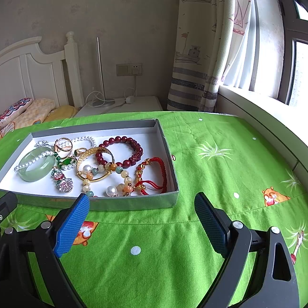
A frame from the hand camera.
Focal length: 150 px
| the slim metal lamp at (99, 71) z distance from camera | 76.8 cm |
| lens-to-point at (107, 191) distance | 16.5 cm |
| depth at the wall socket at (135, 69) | 86.4 cm |
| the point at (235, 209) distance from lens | 15.4 cm |
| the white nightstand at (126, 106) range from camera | 80.6 cm |
